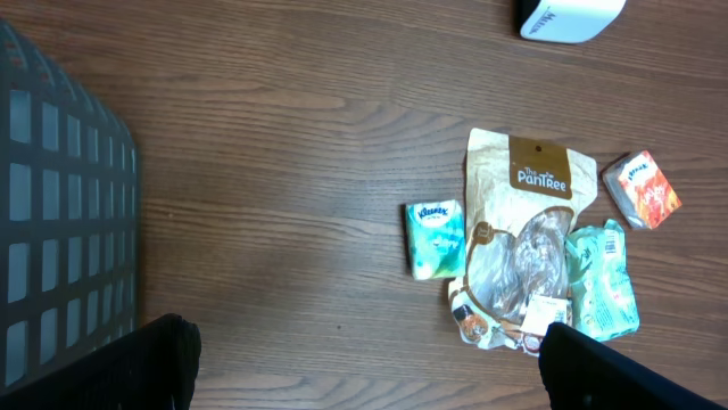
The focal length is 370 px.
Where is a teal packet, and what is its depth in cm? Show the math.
Position in the image: (603, 295)
Opposite edges: (590, 227), (609, 339)
Size in the image = √((609 − 590)² + (339 − 227)²) = 114 px
Real size ≈ 11.9 cm
Distance = focal length × real size / size in the image = 370 × 11.9 / 114 = 38.6 cm
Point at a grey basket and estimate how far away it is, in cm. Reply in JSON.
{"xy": [69, 187], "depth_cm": 20.3}
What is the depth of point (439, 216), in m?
0.36
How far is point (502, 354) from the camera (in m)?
0.40
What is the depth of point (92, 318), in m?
0.23
